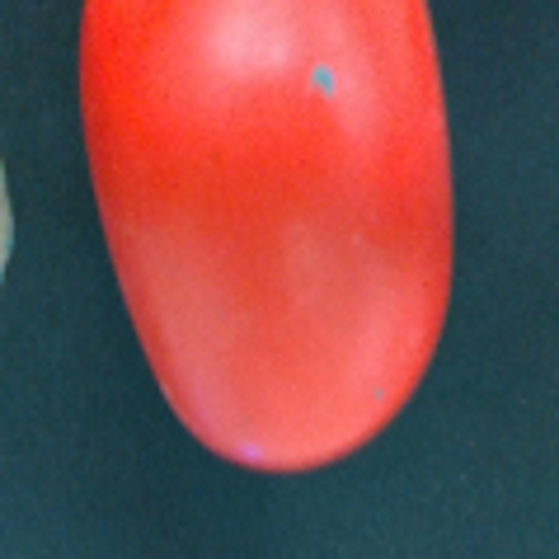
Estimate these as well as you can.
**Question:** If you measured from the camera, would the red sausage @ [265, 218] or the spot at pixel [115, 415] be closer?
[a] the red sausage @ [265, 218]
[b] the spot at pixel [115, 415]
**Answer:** [a]

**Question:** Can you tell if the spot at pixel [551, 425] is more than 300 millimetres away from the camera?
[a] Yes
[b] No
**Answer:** [b]

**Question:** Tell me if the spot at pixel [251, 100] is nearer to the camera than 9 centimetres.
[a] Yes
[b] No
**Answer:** [a]

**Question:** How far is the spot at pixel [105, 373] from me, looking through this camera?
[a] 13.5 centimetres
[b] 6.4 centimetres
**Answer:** [a]

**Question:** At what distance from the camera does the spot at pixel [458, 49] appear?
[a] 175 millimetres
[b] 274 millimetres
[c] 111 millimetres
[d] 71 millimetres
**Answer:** [c]

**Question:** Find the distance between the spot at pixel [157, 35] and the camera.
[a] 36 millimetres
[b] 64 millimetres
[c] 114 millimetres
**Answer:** [b]

